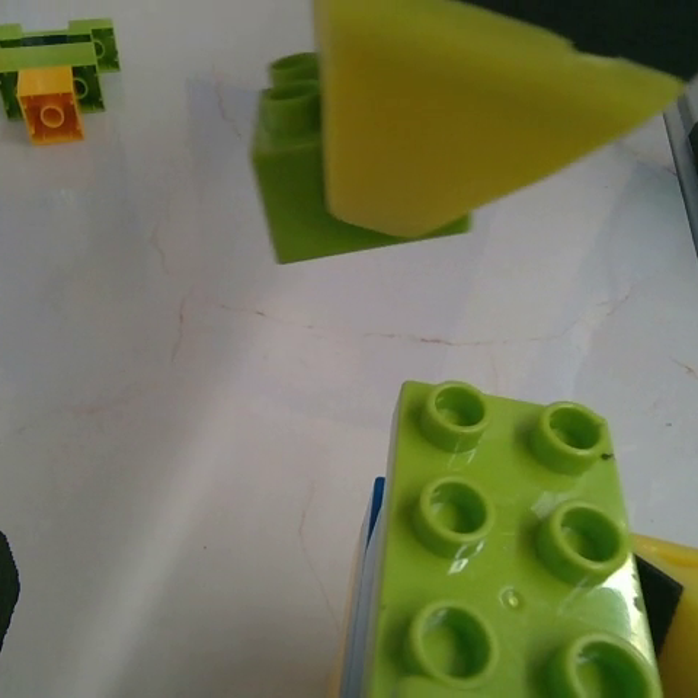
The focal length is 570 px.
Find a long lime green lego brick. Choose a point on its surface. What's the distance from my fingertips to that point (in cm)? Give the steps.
Where the fingertips would meet: at (292, 560), depth ≈ 9.4 cm
Long lime green lego brick: at (506, 595), depth ≈ 6.9 cm
Forward = object depth − fingertip depth = 6.9 − 9.4 = -2.5 cm
Right of the fingertips ≈ 2.6 cm
Down from the fingertips ≈ -0.5 cm
Distance = √(forward² + right² + down²) = √((-2.5)² + 2.6² + (-0.5)²) = 3.6 cm
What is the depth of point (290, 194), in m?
0.08
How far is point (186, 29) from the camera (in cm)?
49.5
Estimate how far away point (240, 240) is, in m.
0.29
